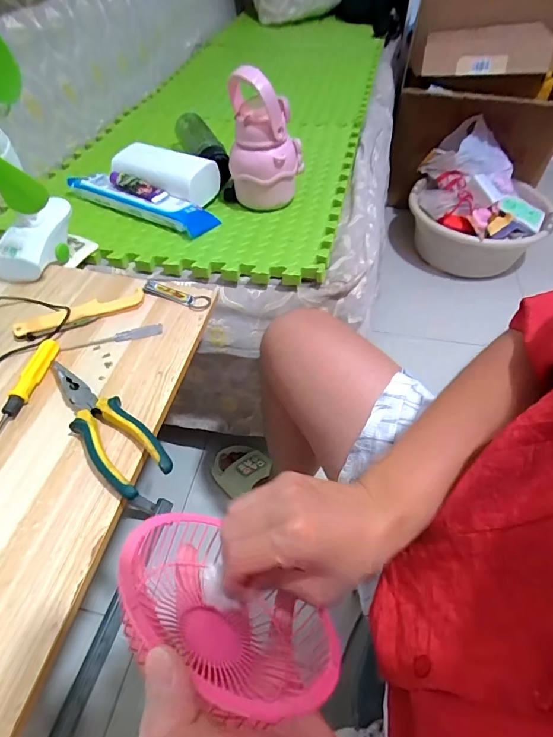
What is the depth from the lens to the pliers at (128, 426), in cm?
39.9
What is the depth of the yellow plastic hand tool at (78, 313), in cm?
50.3
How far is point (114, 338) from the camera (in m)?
0.47
